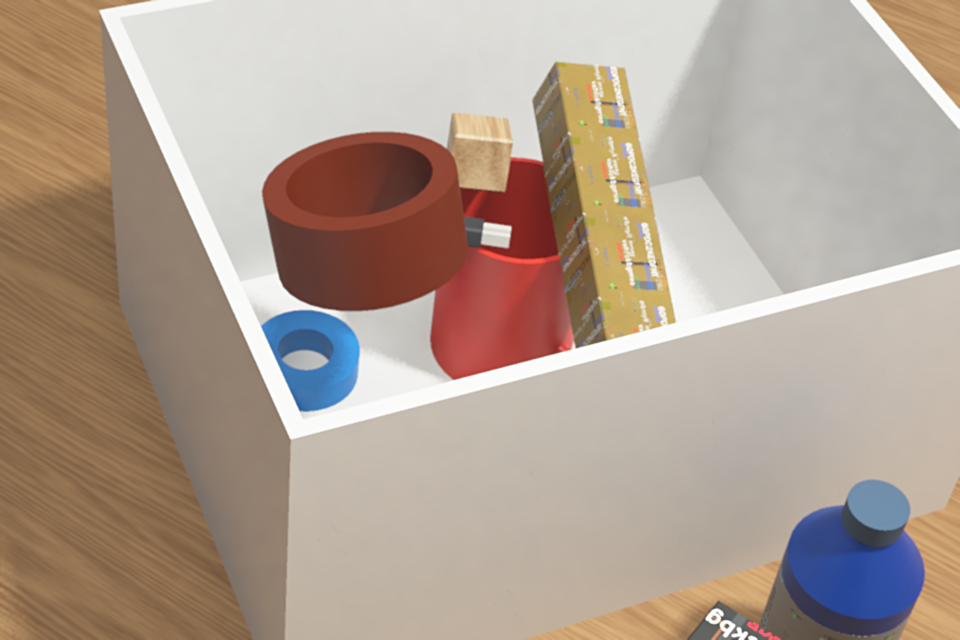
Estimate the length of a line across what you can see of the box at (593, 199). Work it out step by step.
Actual size ≈ 5.5 cm
Edge pixels: (551, 208), (648, 188)
Apparent size = √((648 - 551)² + (208 - 188)²) = 99 px
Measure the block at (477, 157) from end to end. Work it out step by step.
Actual size ≈ 4.3 cm
Edge pixels: (475, 189), (482, 115)
Apparent size = √((482 - 475)² + (189 - 115)²) = 74 px
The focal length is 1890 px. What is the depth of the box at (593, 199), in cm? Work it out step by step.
Distance = focal length × actual size / apparent size = 1890 × 5.5 / 99 = 105.0 cm
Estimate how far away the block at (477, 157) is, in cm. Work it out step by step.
Distance = focal length × actual size / apparent size = 1890 × 4.3 / 74 = 109.8 cm
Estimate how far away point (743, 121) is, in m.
1.182
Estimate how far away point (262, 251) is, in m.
1.138
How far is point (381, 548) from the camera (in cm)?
87.9
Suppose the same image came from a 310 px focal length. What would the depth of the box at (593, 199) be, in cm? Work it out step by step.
Distance = focal length × actual size / apparent size = 310 × 5.5 / 99 = 17.2 cm
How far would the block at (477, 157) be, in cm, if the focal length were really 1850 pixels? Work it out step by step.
Distance = focal length × actual size / apparent size = 1850 × 4.3 / 74 = 107.5 cm
